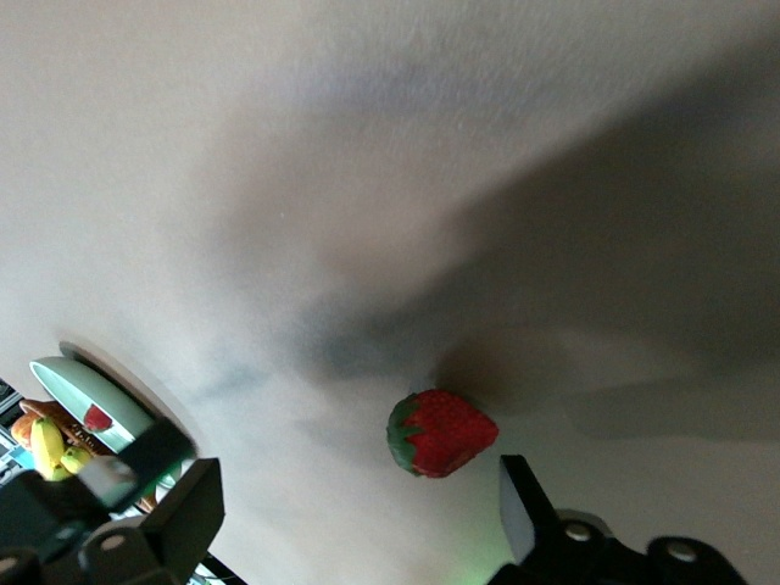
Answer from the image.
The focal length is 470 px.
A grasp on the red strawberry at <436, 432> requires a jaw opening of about 34 millimetres.
